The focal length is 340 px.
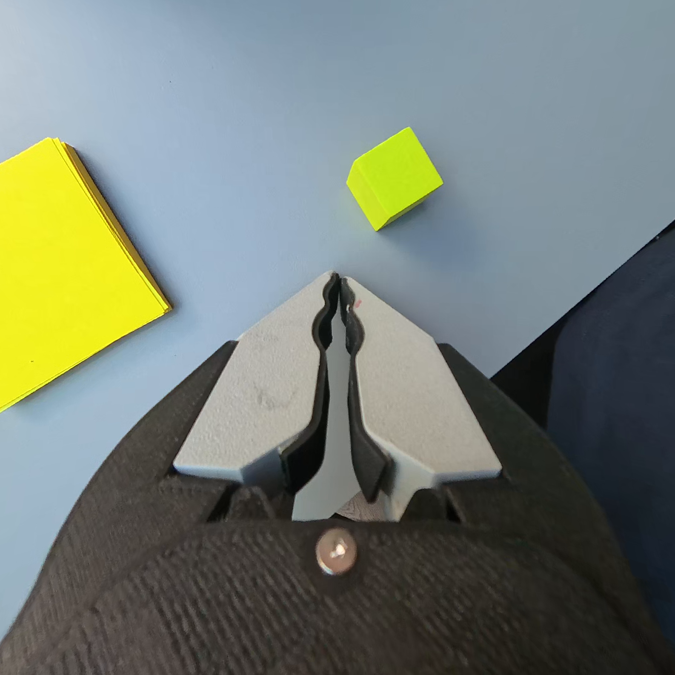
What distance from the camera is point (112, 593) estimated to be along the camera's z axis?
0.049m

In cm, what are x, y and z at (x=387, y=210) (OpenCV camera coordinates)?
(1.9, -4.9, 12.7)

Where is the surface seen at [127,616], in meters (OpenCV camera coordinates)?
(-0.027, 0.035, 0.047)

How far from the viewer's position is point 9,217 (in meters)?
0.129

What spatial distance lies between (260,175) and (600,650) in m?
0.163

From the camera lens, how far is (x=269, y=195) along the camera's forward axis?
14.7 centimetres

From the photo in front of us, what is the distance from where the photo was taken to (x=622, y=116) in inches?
6.18

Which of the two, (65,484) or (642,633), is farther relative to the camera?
(65,484)

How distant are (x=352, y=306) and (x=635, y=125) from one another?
17.6 cm

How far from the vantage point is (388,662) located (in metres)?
0.043

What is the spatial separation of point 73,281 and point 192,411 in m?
0.099

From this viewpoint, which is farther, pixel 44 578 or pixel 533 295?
pixel 533 295

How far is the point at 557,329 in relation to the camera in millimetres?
173

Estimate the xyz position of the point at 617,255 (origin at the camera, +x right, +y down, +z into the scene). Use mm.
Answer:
(137, -41, 164)

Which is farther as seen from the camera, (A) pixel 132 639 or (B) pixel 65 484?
(B) pixel 65 484

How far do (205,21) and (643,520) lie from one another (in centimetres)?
26.6

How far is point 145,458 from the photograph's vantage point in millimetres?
69

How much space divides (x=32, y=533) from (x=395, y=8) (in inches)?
10.86

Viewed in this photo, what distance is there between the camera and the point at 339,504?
16.4cm

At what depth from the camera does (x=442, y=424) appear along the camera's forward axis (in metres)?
0.074

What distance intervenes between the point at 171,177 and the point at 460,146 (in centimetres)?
13.0
